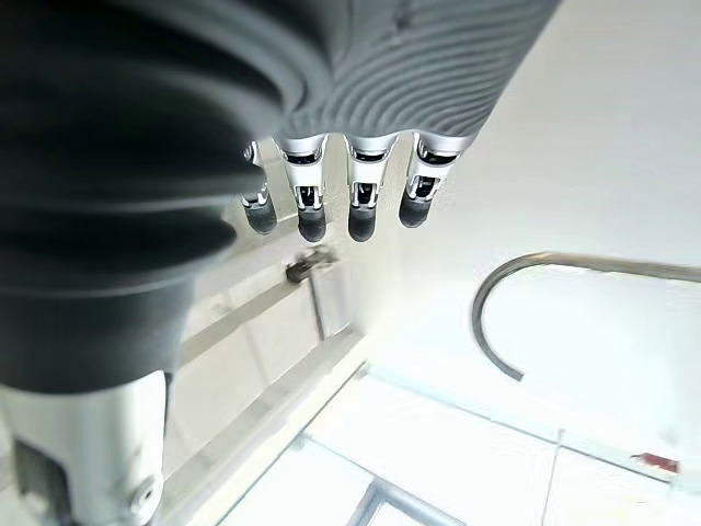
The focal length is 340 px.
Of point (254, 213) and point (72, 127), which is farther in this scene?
point (254, 213)

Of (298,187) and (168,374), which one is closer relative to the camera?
(168,374)

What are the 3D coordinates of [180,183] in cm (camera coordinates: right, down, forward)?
(-2.4, -1.5, 5.5)

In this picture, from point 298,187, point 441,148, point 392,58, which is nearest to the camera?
point 392,58

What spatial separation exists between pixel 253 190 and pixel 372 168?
86 millimetres

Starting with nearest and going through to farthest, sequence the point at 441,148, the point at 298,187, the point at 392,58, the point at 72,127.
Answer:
the point at 72,127 < the point at 392,58 < the point at 441,148 < the point at 298,187

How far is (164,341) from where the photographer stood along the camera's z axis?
69mm

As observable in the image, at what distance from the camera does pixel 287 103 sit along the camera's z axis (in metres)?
0.07

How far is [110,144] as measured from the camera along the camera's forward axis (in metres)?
0.05

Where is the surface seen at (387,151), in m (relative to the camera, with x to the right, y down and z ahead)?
(0.021, -0.050, 0.136)

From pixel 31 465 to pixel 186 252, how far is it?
48mm

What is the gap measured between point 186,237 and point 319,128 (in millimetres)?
50

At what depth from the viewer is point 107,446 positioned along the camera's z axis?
6.6 cm

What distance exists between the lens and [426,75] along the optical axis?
0.254ft

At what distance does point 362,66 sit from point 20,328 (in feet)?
0.26

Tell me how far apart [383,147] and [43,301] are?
0.10 m

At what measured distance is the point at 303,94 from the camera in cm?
7.2

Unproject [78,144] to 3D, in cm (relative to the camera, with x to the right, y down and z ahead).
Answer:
(-3.6, -1.9, 4.9)

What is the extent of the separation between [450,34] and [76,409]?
4.02 inches

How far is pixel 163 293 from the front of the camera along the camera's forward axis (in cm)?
6.4

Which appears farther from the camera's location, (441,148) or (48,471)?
(441,148)

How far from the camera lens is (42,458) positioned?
0.202 feet

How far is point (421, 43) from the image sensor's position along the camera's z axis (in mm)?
70
